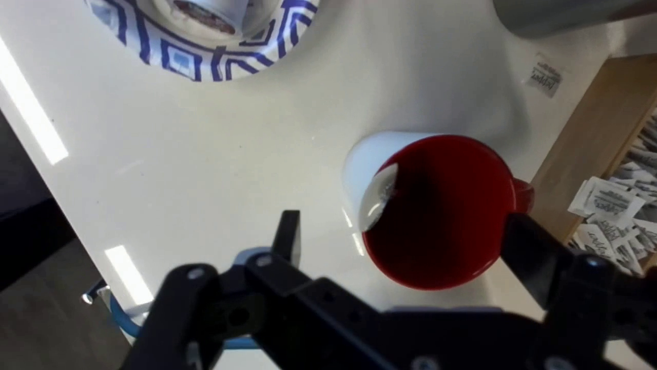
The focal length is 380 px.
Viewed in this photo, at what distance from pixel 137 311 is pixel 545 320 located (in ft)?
1.039

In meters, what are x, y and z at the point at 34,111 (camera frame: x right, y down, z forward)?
(-0.209, -0.053, 0.265)

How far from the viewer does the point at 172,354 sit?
0.079 meters

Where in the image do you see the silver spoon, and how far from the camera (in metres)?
(377, 198), 0.192 metres

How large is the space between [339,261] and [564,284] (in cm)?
24.0

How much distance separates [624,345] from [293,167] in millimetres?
396

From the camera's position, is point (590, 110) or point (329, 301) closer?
point (329, 301)

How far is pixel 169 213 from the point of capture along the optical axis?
29.5cm

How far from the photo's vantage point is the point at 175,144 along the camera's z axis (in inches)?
11.17

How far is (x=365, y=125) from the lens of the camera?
0.303 metres

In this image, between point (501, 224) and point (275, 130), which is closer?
point (501, 224)

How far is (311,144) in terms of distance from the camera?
0.983 ft

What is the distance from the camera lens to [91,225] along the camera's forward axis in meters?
0.289

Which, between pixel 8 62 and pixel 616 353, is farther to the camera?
pixel 616 353

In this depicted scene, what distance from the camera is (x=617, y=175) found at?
0.906ft

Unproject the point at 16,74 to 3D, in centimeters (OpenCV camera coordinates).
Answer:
(-21.5, -7.7, 25.8)

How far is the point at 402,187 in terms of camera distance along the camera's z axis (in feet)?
1.025

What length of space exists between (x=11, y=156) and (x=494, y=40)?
1.145m
